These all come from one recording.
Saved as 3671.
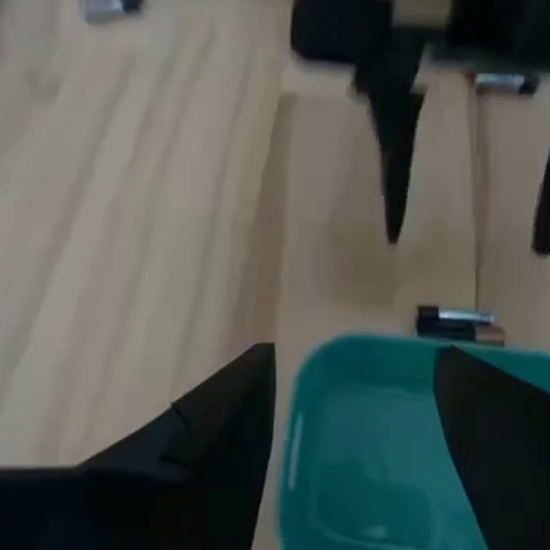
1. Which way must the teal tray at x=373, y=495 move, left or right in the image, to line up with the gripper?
left
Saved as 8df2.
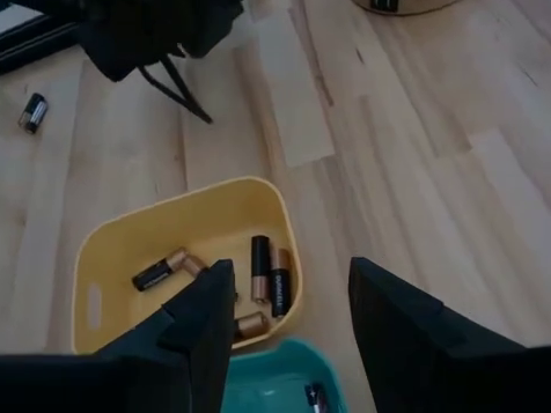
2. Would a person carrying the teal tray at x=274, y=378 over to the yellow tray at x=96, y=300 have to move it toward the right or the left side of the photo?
left
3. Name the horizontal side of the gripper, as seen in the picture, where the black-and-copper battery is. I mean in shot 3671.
right
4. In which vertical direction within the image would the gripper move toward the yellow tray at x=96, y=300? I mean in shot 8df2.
down
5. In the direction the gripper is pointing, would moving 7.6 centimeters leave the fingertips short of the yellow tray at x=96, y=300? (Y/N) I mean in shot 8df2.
Y
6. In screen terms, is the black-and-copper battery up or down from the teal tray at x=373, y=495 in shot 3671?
up
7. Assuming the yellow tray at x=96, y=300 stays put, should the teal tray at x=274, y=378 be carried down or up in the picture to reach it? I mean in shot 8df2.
up
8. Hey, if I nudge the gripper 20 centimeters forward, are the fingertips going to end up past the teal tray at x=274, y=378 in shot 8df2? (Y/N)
Y
